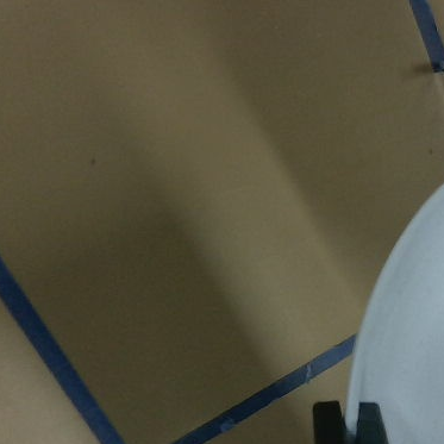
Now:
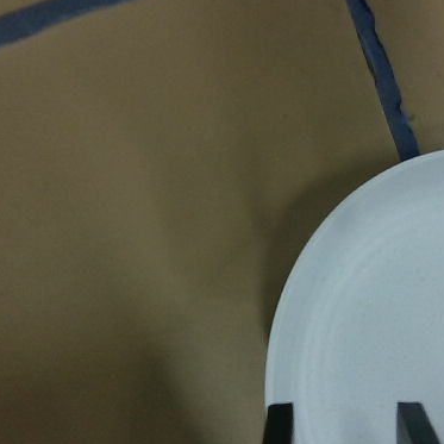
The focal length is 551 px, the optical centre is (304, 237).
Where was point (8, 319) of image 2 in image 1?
[84, 192]
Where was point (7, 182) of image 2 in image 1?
[71, 66]
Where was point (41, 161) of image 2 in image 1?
[98, 45]
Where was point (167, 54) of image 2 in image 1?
out of view
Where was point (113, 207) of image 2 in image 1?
[166, 86]
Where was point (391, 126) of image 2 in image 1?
out of view
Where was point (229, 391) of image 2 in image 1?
[278, 247]
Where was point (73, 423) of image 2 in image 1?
[147, 281]
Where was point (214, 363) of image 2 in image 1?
[264, 224]
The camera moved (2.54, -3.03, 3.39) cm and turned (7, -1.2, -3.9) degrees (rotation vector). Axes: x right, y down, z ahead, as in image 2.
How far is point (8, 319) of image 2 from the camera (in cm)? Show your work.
In image 1: (84, 192)
Lens distortion: small
Without the rotation = (84, 192) rotated by (-7, 1.2, 3.9) degrees = (99, 245)
Disparity in x = 99 - 8 = 91 px
Pixels from centre = 99 - 304 = -205 px
Depth = (focal length · move right - pixels from centre · move ahead) / disparity = (551 · 2.54 - (-205) · 3.39) / 91 = (1399.54 - (-694.95)) / 91 = 2094.49 / 91 = 23.0 cm
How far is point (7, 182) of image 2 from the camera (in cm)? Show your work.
In image 1: (71, 66)
Lens distortion: small
Without the rotation = (71, 66) rotated by (-7, 1.2, 3.9) degrees = (101, 124)
Disparity in x = 101 - 7 = 94 px
Pixels from centre = 101 - 304 = -203 px
Depth = (focal length · move right - pixels from centre · move ahead) / disparity = (551 · 2.54 - (-203) · 3.39) / 94 = (1399.54 - (-688.17)) / 94 = 2087.71 / 94 = 22.2 cm
